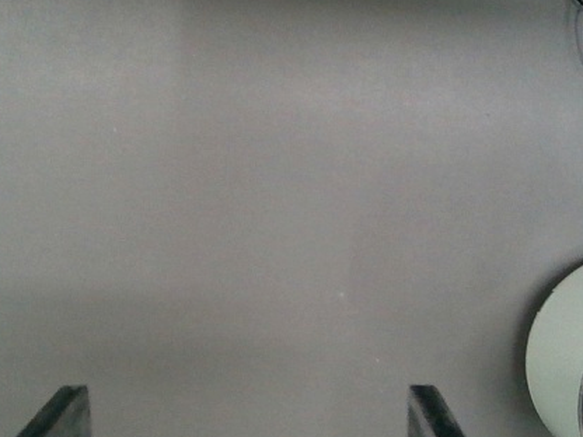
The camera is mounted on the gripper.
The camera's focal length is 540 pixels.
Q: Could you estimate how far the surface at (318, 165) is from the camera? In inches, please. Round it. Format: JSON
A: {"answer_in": 23}
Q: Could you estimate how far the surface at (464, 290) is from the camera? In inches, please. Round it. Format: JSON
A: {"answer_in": 24}
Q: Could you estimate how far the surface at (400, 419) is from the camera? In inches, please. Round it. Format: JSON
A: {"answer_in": 24}
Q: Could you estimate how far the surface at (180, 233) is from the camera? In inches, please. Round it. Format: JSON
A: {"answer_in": 23}
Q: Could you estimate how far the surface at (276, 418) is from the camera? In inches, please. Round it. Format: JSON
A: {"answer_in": 24}
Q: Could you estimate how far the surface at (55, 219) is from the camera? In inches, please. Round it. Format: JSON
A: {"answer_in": 23}
